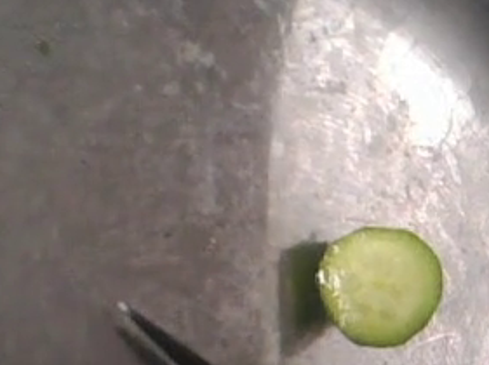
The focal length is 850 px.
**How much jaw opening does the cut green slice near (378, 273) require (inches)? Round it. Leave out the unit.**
1

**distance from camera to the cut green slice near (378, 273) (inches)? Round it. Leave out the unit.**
6

